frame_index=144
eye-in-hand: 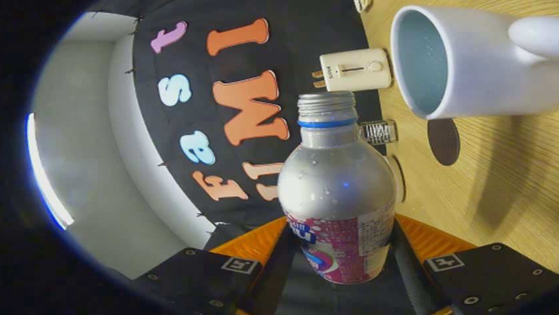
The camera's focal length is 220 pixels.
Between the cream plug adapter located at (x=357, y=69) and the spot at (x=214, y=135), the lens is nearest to the cream plug adapter located at (x=357, y=69).
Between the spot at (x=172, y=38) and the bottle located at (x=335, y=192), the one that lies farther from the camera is the spot at (x=172, y=38).
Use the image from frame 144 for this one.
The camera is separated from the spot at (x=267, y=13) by 70.1 cm.
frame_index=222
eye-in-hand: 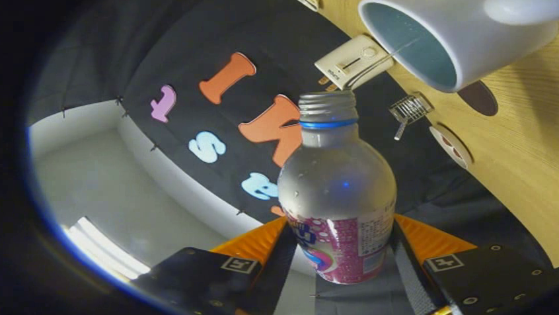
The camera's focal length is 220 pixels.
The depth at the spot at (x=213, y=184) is 140.0 cm.
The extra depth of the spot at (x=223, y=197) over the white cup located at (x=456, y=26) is 140.3 cm.
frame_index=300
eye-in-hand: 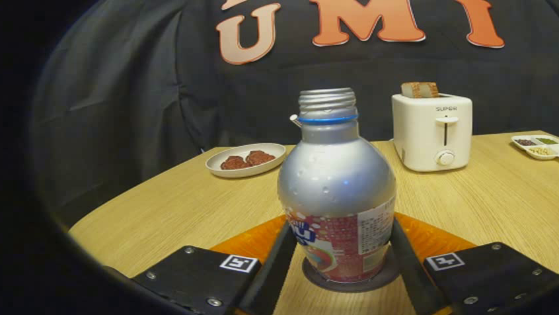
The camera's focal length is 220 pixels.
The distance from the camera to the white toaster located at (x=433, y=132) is 32.0 cm.
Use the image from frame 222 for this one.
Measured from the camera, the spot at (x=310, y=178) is 10.0 cm away.
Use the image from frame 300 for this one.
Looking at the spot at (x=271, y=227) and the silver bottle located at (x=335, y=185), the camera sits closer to the silver bottle located at (x=335, y=185).
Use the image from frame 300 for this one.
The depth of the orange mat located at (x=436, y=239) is 8.6 cm.
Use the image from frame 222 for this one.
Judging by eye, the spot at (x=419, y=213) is 111.1 cm from the camera.
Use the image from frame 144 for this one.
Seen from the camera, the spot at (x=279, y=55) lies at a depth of 81.0 cm.
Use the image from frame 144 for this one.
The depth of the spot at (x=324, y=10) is 64.1 cm.
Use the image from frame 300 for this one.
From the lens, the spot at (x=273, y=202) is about 39.7 cm away.
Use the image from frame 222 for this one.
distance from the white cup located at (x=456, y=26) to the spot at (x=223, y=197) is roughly 153.4 cm
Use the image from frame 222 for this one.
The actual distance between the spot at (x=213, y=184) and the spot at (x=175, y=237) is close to 115.7 cm.
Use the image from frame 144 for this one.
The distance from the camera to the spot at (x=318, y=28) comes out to 69.5 cm.
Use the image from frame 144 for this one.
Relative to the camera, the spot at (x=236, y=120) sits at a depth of 105.8 cm.
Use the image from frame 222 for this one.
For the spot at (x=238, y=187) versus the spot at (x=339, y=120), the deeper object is the spot at (x=238, y=187).
